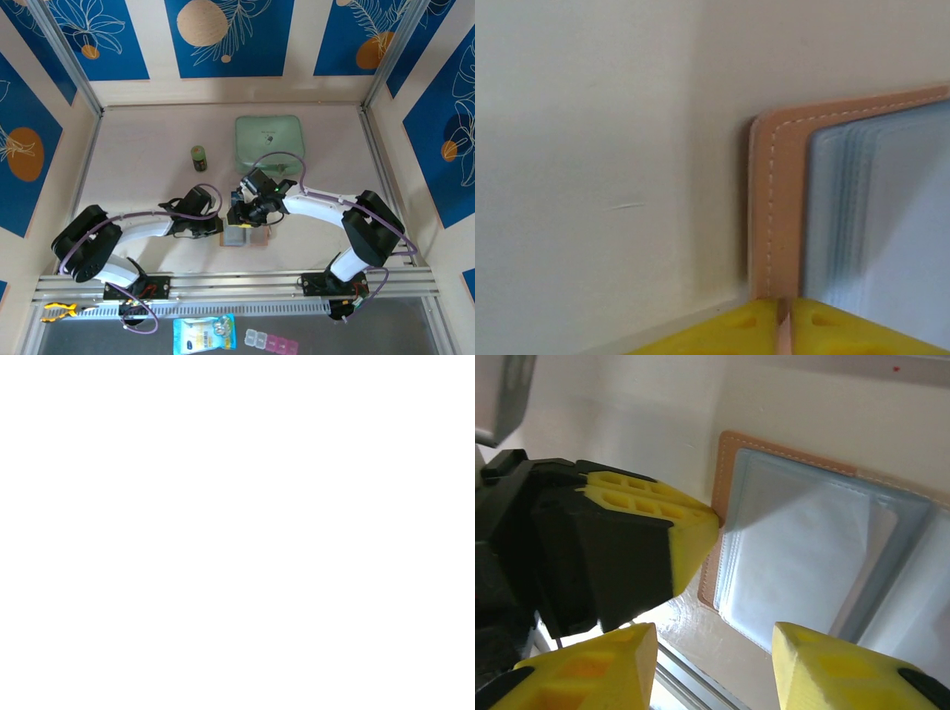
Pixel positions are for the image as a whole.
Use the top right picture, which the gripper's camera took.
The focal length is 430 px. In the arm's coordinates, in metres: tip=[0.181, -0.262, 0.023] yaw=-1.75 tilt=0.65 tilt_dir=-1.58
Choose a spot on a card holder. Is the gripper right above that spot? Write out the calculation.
Card holder: at (930, 205)
Going straight down, the gripper lands at: (764, 302)
Offset right in the image ≈ 0.037 m
Offset up in the image ≈ 0.019 m
Image right, in the arm's axes = (cos(yaw), sin(yaw)) = (cos(-1.75), sin(-1.75)) = (-0.178, -0.984)
Image up, in the arm's axes = (-sin(yaw), cos(yaw)) = (0.984, -0.178)
Move = offset right × image right + offset up × image up = 0.037 × (-0.178, -0.984) + 0.019 × (0.984, -0.178) = (0.012, -0.040) m
Target = tip + move = (0.181, -0.262) + (0.012, -0.040) = (0.193, -0.302) m
Length of the move = √(0.012² + (-0.040)²) = 0.042 m
Lined up (within 0.02 m)? 0.042 ≥ 0.02, so no
